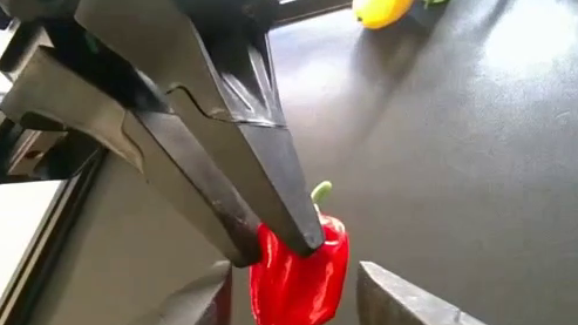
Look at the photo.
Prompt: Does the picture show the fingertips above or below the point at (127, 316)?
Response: above

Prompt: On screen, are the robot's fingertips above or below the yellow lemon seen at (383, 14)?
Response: below

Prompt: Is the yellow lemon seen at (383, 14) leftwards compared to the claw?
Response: no

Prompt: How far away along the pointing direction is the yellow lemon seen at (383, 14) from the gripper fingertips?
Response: roughly 0.322 meters

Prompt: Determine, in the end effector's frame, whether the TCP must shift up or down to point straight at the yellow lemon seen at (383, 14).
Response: up

